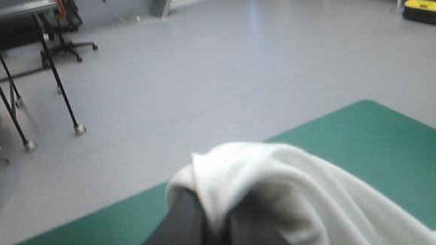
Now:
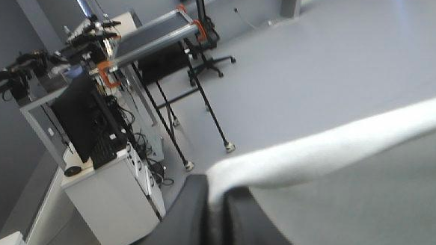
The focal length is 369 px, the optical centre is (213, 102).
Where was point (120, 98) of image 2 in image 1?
out of view
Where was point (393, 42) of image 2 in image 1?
[243, 56]
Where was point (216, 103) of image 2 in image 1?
[70, 86]
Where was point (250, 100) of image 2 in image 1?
[108, 90]
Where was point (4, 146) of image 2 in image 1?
out of view
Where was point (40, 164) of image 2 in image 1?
out of view
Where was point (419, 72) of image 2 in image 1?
[258, 82]
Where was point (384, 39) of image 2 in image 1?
[236, 51]
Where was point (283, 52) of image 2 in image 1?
[148, 49]
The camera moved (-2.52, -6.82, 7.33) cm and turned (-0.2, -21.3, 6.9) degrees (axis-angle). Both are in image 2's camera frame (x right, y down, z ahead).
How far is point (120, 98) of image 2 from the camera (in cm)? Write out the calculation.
Match in image 1: out of view, so can't triangulate
Estimated depth ≈ 291.4 cm
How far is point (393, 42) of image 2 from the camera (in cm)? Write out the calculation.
Match in image 1: (243, 56)
Lens distortion: small
Without the rotation = (243, 56) rotated by (0.2, 21.3, -6.9) degrees = (385, 37)
Parallax in x = 385 - 393 = -8 px, too small to triangulate
Estimated depth ≈ 340.6 cm
